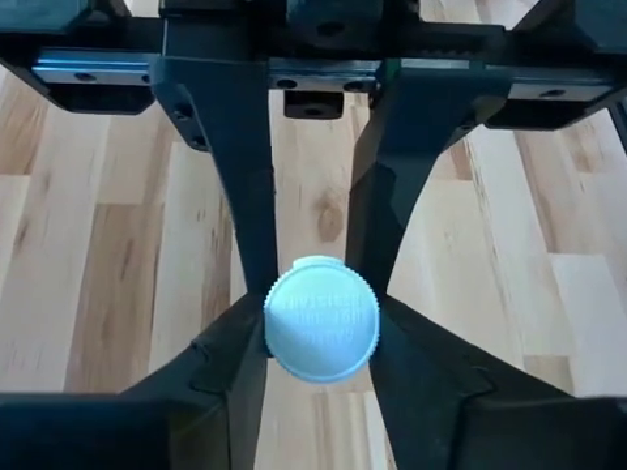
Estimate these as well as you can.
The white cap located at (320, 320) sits 0.091 m from the camera.
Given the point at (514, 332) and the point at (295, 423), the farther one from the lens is the point at (514, 332).
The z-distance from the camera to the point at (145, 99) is 0.143 m.
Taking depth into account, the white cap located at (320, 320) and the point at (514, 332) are 0.235 m apart.
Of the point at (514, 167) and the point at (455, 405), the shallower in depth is the point at (455, 405).
